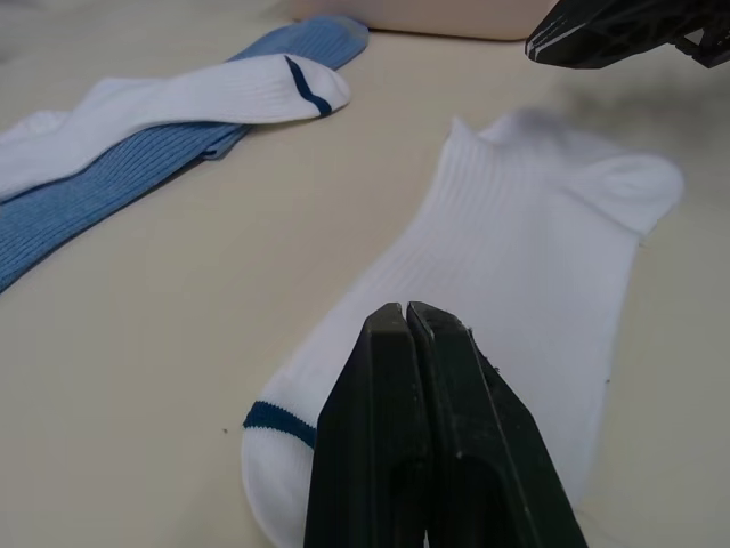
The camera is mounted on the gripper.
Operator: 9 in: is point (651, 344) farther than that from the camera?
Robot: No.
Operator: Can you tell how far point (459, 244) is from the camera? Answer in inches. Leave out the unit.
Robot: 6.5
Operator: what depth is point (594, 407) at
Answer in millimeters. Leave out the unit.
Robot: 119
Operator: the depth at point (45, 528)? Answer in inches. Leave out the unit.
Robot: 4.2
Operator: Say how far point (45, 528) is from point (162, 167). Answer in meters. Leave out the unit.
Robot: 0.158
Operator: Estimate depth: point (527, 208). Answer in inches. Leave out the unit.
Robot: 6.9
